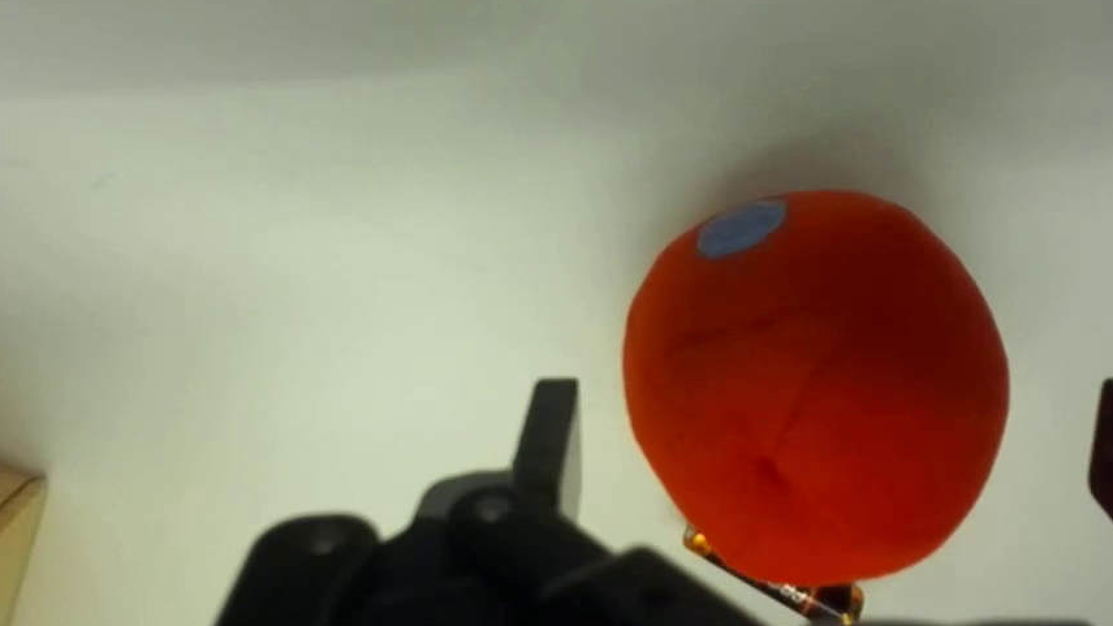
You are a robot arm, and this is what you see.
If this photo were converted to a disparity image with closer points shown lighter, which would be darker, the battery at column 837, row 604 or the red round toy?
(a) the battery
(b) the red round toy
a

Raising the minimum range of a depth filter until one of the battery at column 837, row 604 or the red round toy is dropped, which goes first?
(a) the battery
(b) the red round toy
b

